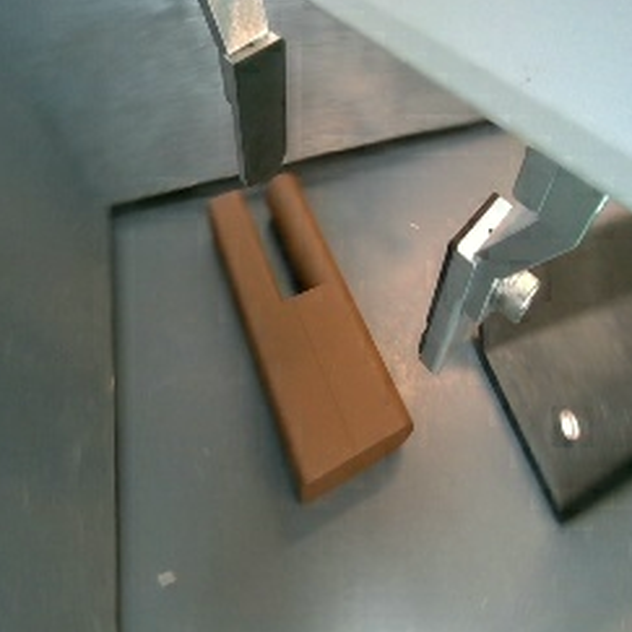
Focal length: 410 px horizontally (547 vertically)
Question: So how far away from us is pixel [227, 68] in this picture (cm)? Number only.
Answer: 14.9

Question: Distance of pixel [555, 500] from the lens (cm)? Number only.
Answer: 20.1

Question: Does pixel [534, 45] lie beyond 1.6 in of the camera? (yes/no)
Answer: yes

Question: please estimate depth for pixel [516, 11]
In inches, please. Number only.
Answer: 2.4

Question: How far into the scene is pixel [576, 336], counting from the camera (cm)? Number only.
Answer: 24.4

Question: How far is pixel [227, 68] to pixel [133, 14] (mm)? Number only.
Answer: 166

